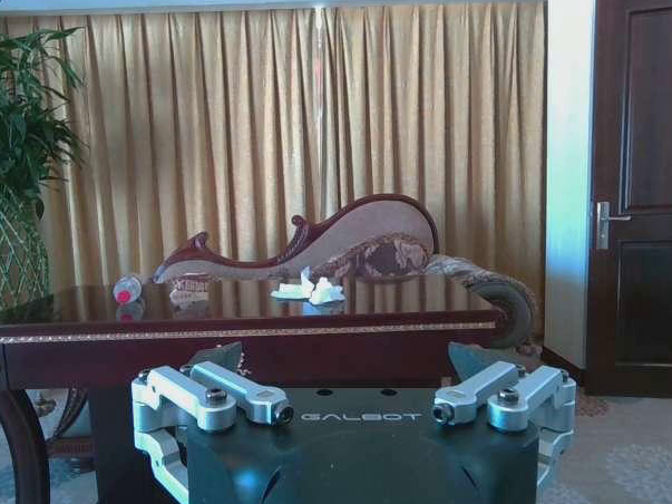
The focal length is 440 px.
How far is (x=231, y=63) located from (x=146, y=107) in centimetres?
65.6

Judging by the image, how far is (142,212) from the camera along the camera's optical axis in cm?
302.7

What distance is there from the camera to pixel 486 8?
2980 mm

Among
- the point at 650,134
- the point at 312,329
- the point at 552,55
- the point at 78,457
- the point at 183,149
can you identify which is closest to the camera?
the point at 312,329

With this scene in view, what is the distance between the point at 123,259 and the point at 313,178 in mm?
1469

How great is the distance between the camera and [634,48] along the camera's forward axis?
210.2cm

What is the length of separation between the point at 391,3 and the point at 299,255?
1.851 metres

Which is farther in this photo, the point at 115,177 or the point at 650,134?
the point at 115,177

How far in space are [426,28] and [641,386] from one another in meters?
2.516

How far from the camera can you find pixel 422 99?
9.997 feet

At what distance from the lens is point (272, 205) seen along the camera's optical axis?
9.962 ft

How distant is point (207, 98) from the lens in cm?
296.1

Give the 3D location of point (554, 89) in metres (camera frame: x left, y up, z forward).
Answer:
(-1.284, 0.955, 2.577)

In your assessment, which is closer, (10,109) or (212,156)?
(10,109)

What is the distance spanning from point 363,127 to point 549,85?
1.172 m

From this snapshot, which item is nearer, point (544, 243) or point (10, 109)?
point (10, 109)

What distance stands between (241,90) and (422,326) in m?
2.500

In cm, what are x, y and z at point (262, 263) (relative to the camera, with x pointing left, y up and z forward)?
(42.7, -6.7, 253.0)

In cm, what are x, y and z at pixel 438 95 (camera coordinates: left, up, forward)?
(-70.6, 108.1, 301.4)

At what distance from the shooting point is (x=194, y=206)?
302.5 centimetres

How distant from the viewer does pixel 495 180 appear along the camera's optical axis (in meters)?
3.085

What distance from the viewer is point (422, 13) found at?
9.760 feet

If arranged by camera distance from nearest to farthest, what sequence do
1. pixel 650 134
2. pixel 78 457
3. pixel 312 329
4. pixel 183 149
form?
pixel 312 329 → pixel 78 457 → pixel 650 134 → pixel 183 149
